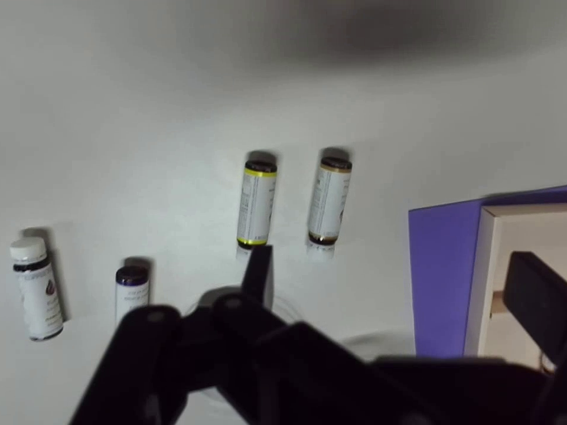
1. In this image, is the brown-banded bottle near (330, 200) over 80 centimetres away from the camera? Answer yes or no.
No
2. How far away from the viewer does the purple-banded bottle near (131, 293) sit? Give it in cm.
Close to 34.1 centimetres.
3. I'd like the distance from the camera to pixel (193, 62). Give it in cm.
Looks like 30.5 centimetres.
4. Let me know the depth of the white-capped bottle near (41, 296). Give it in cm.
Maybe 33.3 centimetres.
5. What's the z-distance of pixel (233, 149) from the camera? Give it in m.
Maybe 0.327 metres.
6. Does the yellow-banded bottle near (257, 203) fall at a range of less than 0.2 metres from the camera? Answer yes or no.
No
